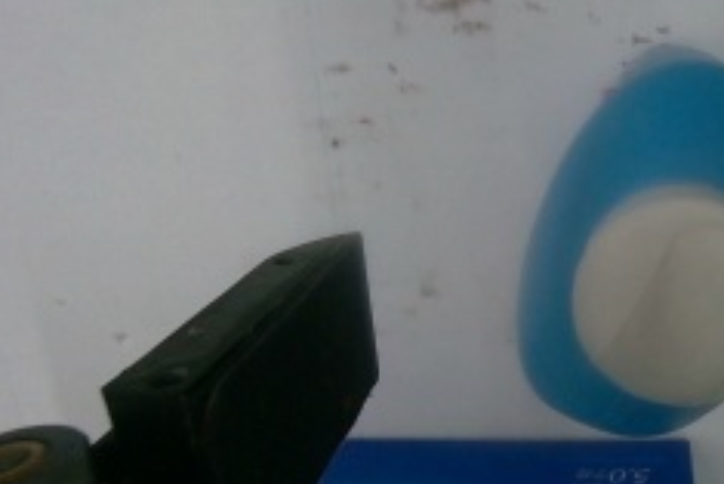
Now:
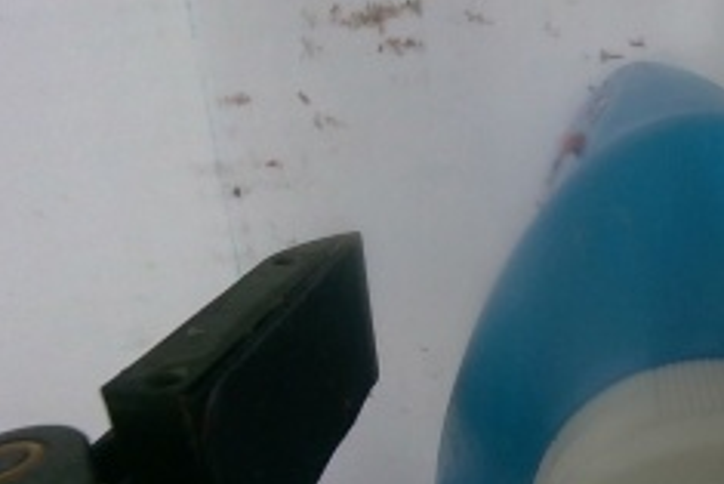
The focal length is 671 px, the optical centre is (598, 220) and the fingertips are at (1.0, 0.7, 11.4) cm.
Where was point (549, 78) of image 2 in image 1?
[590, 56]
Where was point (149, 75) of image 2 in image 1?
[271, 47]
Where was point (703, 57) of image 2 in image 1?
[718, 41]
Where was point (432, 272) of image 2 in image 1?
[488, 215]
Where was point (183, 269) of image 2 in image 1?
[289, 206]
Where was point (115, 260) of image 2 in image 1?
[235, 196]
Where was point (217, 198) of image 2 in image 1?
[319, 148]
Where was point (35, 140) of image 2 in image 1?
[178, 97]
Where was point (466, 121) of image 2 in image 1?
[522, 90]
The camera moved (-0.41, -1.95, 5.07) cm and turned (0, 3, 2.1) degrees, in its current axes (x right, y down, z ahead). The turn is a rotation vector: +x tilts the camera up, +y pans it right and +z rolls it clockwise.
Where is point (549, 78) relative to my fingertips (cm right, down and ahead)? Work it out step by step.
Match in image 1: (590, 56)
Lens distortion: small
With the camera's turn undone = (590, 56) rotated by (0, -3, -2.1) degrees = (549, 57)
Shift in y = 57 - 78 = -21 px
Pixels from centre = 57 - 220 = -163 px
Depth = (focal length · move down - pixels from centre · move ahead) / shift = (671 · (-1.95) - (-163) · 5.07) / (-21) = (-1308.45 - (-826.41)) / (-21) = -482.04 / (-21) = 23.0 cm
Right of the camera = (x - centre x) · depth / focal length = (549 - 598) · 23.0 / 671 = -1.7 cm
Down from the camera = (y - centre y) · depth / focal length = (78 - 220) · 23.0 / 671 = -4.9 cm
From the fingertips = (right, down, depth) - fingertips = (-1.7, -4.9, 23.0) - (1.0, 0.7, 11.4) = (-2.7, -5.6, 11.6) cm
Between the fingers? no
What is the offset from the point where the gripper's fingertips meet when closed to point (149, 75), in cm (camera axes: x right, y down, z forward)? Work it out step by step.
Match in image 1: (271, 47)
Lens distortion: small
With the camera's turn undone = (271, 47) rotated by (0, -3, -2.1) degrees = (220, 55)
Shift in x = 220 - 149 = 71 px
Pixels from centre = 220 - 598 = -378 px
Depth = (focal length · move right - pixels from centre · move ahead) / shift = (671 · (-0.41) - (-378) · 5.07) / 71 = (-275.11 - (-1916.46)) / 71 = 1641.35 / 71 = 23.1 cm
Right of the camera = (x - centre x) · depth / focal length = (149 - 598) · 23.1 / 671 = -15.5 cm
Down from the camera = (y - centre y) · depth / focal length = (75 - 220) · 23.1 / 671 = -5.0 cm
From the fingertips = (right, down, depth) - fingertips = (-15.5, -5.0, 23.1) - (1.0, 0.7, 11.4) = (-16.5, -5.7, 11.7) cm
Between the fingers? no
